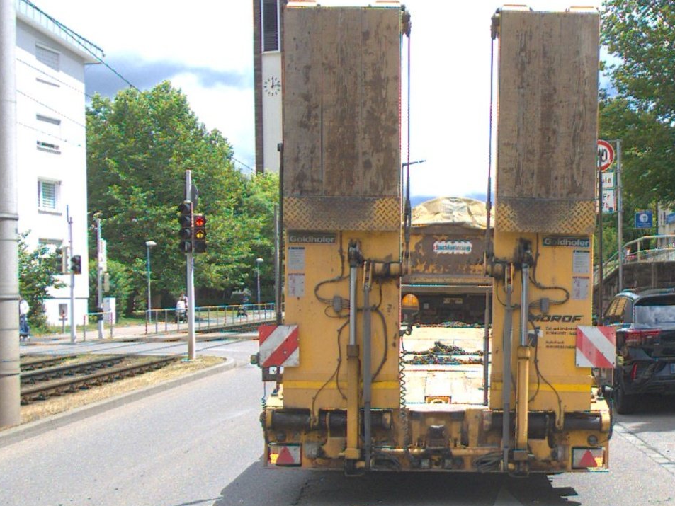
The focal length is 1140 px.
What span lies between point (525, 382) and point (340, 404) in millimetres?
1342

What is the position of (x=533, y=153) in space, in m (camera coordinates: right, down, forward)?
(1.39, -0.68, 8.04)

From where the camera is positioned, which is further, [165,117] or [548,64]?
[165,117]

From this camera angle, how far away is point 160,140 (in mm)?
65607

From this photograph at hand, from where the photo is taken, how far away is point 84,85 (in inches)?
2219

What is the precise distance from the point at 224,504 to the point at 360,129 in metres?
2.74

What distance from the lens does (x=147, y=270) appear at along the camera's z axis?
65.1m

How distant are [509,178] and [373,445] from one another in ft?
6.72

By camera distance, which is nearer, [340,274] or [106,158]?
[340,274]

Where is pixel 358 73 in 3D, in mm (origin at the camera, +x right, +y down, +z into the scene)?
(154, -1207, 8130)

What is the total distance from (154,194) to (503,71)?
58.2 metres

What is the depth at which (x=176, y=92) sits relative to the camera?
2703 inches

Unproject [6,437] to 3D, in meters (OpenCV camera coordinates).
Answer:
(-3.25, 1.74, 11.69)

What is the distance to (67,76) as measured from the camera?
55.0m

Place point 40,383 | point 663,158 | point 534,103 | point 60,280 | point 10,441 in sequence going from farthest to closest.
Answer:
point 60,280, point 663,158, point 40,383, point 10,441, point 534,103

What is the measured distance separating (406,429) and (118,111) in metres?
60.3

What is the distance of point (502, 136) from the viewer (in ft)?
26.5

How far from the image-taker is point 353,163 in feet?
26.8

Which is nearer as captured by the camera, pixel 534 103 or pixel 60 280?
pixel 534 103

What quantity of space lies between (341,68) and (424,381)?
95.0 inches

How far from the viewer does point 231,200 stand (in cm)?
6992

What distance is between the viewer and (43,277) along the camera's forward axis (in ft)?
153

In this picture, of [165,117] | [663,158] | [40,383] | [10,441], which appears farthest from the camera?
[165,117]
